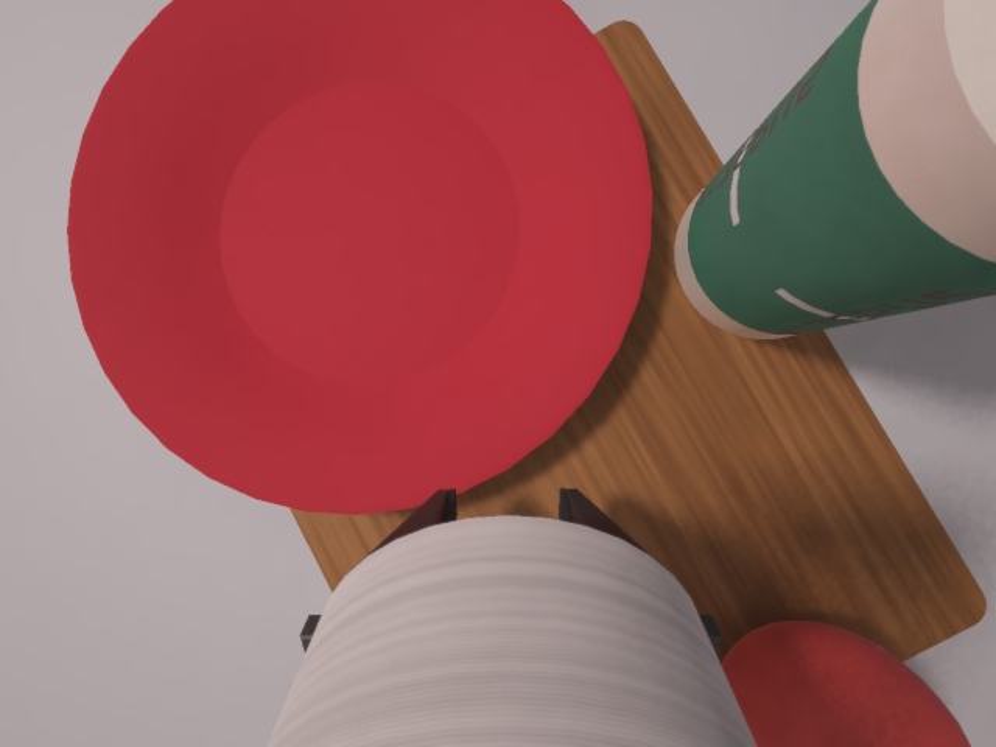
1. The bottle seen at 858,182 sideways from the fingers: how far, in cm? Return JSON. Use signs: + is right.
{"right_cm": 6.6}
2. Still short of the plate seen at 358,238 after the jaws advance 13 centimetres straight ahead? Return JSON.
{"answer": false}
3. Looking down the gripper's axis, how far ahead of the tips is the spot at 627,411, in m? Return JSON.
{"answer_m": 0.042}
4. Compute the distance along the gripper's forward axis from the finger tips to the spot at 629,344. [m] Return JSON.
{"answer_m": 0.054}
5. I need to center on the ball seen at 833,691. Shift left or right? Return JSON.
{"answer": "right"}
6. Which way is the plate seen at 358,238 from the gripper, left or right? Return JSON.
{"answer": "left"}
